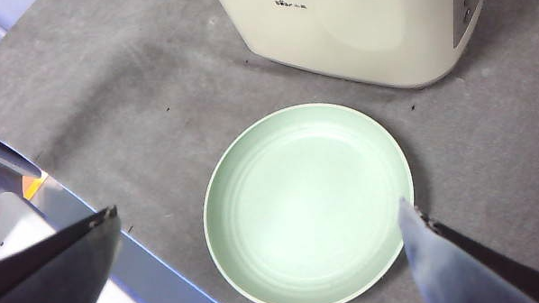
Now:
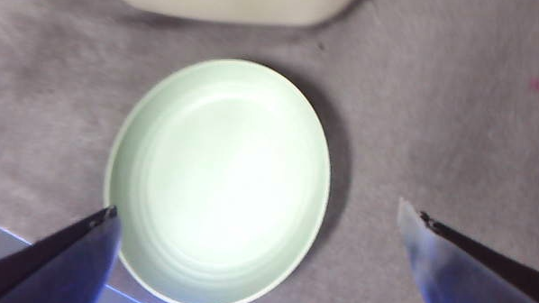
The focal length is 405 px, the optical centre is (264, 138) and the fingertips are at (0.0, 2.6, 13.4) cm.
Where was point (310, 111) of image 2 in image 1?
[400, 157]
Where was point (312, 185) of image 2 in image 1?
[391, 222]
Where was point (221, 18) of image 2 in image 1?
[328, 71]
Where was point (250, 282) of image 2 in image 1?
[321, 296]
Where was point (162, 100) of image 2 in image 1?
[265, 130]
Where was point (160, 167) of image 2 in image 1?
[254, 185]
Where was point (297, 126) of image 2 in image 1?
[384, 169]
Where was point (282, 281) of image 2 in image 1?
out of view
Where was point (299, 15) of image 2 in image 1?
[400, 77]
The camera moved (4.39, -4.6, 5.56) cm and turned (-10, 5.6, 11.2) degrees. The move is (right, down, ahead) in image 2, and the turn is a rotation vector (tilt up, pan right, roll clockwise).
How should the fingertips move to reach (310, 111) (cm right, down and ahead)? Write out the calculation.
Match in image 1: (400, 157)
Lens distortion: small
Corrected for the turn = (400, 157) rotated by (10, -5.6, -11.2) degrees = (353, 64)
Disparity in y = 64 - 111 = -47 px
Pixels from centre = 64 - 138 = -74 px
Depth = (focal length × move down - pixels from centre × move ahead) / disparity = (405 × (-4.6) - (-74) × 5.56) / (-47) = (-1863 - (-411.44)) / (-47) = -1451.56 / (-47) = 30.9 cm
Right of the camera = (x - centre x) × depth / focal length = (310 - 264) × 30.9 / 405 = 3.5 cm
Down from the camera = (y - centre y) × depth / focal length = (111 - 138) × 30.9 / 405 = -2.1 cm
Offset = (right, down, depth) - fingertips = (3.5, -2.1, 30.9) - (0.0, 2.6, 13.4) = (3.5, -4.7, 17.5) cm
Would closing now pinch that exact spot? no
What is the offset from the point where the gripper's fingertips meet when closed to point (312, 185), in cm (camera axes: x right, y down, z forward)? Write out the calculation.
Match in image 1: (391, 222)
Lens distortion: small
Corrected for the turn = (391, 222) rotated by (10, -5.6, -11.2) degrees = (354, 128)
Disparity in y = 128 - 185 = -57 px
Pixels from centre = 128 - 138 = -10 px
Depth = (focal length × move down - pixels from centre × move ahead) / disparity = (405 × (-4.6) - (-10) × 5.56) / (-57) = (-1863 - (-55.6)) / (-57) = -1807.4 / (-57) = 31.7 cm
Right of the camera = (x - centre x) × depth / focal length = (312 - 264) × 31.7 / 405 = 3.8 cm
Down from the camera = (y - centre y) × depth / focal length = (185 - 138) × 31.7 / 405 = 3.7 cm
Offset = (right, down, depth) - fingertips = (3.8, 3.7, 31.7) - (0.0, 2.6, 13.4) = (3.8, 1.1, 18.3) cm
Would closing now pinch that exact spot? no
